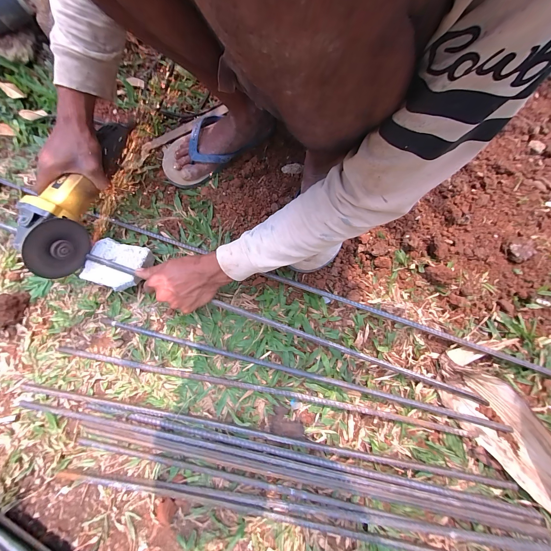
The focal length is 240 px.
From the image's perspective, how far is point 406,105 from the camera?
17.0cm

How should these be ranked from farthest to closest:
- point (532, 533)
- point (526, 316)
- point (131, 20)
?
point (526, 316)
point (532, 533)
point (131, 20)

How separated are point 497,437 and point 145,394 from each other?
579 mm

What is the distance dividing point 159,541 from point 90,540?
10.0cm

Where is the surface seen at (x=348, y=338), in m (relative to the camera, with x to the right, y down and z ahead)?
(0.131, 0.112, 0.427)

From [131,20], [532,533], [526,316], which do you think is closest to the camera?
[131,20]

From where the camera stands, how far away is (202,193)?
509 millimetres

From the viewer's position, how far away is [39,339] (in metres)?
0.426

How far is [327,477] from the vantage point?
0.364 meters

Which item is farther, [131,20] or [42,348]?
[42,348]

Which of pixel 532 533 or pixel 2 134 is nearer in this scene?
pixel 532 533

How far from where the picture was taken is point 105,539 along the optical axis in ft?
1.168

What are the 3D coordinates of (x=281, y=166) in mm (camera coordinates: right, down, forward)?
(14, -240, 529)

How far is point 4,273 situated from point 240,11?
62.2cm

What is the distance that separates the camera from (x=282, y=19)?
0.088 m

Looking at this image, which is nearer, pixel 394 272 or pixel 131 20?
pixel 131 20

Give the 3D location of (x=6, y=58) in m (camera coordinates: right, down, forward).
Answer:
(-0.641, -0.519, 0.570)

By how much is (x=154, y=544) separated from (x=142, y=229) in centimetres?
51.5

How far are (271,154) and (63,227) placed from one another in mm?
407

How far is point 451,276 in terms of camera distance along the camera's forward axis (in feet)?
1.434

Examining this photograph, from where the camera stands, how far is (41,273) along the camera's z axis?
349 millimetres

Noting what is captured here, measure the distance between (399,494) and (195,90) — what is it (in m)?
0.886

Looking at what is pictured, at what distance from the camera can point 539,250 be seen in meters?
0.474
